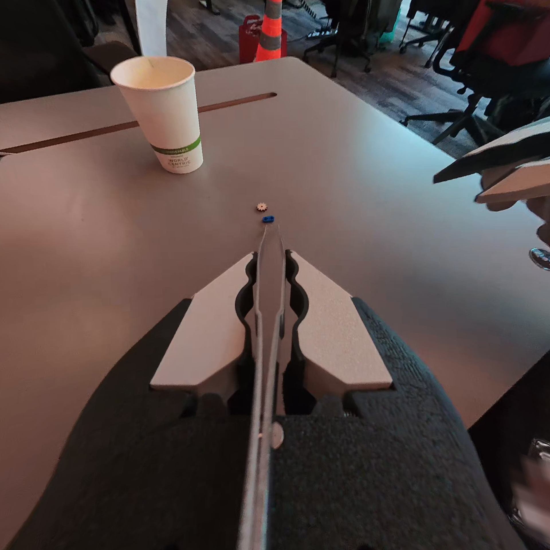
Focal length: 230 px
In camera coordinates, the tiny tan gear near (261, 207) has a depth of 31 centimetres.
Of the two, the surface at (342, 31) and the white paper cup near (162, 111), the farther is the surface at (342, 31).
Measured from the camera, the grey table near (89, 238) is 27 centimetres away.
Comparing the surface at (28, 511) and the surface at (223, 181), the more distant object is the surface at (223, 181).
The range from the camera to the surface at (53, 303) is 23 centimetres.
